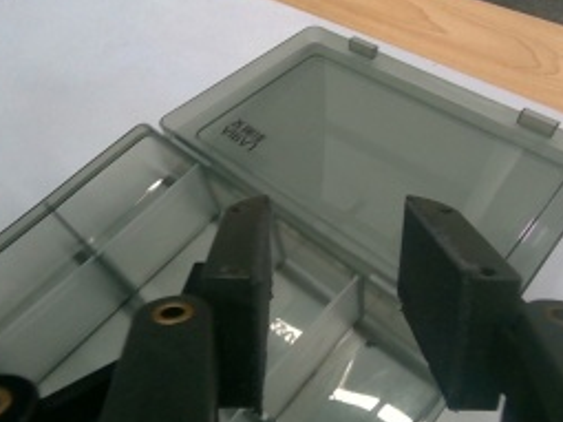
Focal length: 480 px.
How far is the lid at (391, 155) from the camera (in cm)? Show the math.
Actual size ~ 21.0 cm
Edges: (241, 71), (553, 246)
Apparent size = sqrt((553 - 241)**2 + (246 - 71)**2) = 358 px
Depth = focal length * actual size / apparent size = 480 * 21.0 / 358 = 28.2 cm
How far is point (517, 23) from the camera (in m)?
0.346
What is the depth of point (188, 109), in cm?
27.9
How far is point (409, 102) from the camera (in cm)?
29.1
